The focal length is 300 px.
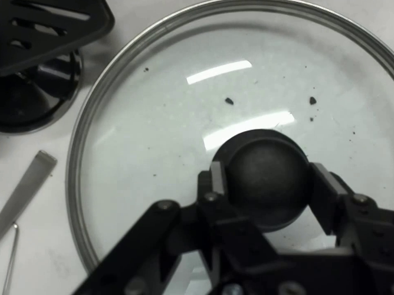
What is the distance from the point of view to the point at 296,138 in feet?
0.762

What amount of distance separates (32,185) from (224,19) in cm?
19.9

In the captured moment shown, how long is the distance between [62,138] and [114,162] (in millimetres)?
45

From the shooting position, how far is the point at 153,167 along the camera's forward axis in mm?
236

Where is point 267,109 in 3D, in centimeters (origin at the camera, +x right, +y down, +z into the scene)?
(5.6, -3.0, 23.4)

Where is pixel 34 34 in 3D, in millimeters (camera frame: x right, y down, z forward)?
(-106, -75, 203)

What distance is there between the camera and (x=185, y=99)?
0.779ft

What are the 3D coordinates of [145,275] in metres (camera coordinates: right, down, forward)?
(-0.015, 0.039, 0.091)

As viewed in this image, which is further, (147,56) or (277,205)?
(147,56)

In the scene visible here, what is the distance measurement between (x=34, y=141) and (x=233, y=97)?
0.159m

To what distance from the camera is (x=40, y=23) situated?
0.205m

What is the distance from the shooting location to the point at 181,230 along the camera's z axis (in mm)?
116

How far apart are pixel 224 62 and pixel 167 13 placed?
0.062 m

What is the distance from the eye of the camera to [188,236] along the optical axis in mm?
118

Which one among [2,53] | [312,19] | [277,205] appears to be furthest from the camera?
[312,19]

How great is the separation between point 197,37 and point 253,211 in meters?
0.150

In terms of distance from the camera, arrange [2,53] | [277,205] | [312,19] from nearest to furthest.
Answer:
[277,205], [2,53], [312,19]

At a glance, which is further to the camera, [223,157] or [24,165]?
[24,165]

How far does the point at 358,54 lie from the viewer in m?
0.235

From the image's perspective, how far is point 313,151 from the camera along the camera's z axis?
23.1 cm

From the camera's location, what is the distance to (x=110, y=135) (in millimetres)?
238

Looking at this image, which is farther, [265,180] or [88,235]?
[88,235]
